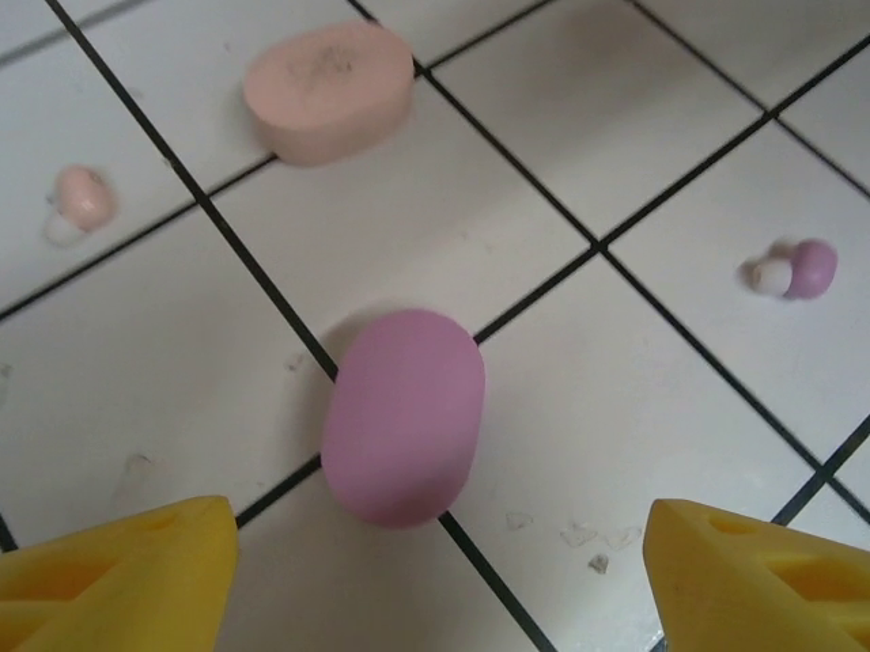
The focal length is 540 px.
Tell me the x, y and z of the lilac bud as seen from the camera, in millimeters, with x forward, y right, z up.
(175, 125, 21)
